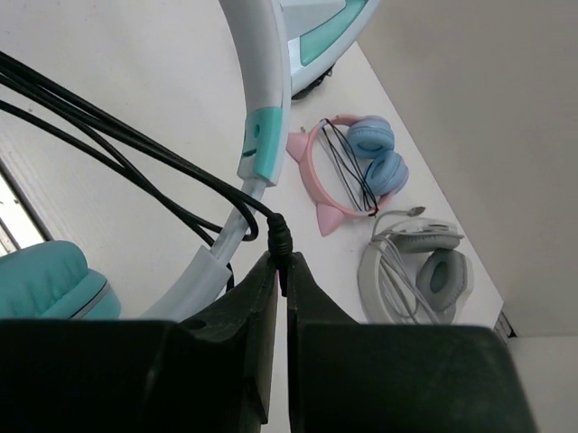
Which has the larger distance to the camera, point 262,243 or point 265,30?
Point 262,243 is deeper.
How far away from the viewer does point 325,78 sit? I need it in metres.
Somewhere near 0.667 m.
Give me the range from the camera to point 407,162. I need it in metres.
0.753 m from the camera.
Say which is more distant from the camera: point 262,326 or point 4,233.
Point 4,233 is deeper.
Estimate the distance from the camera to point 107,28. I need it in metres.
Roughly 0.432 m from the viewpoint.
How far is point 407,162 to point 262,243? I need it in metres.
They're about 0.423 m apart.
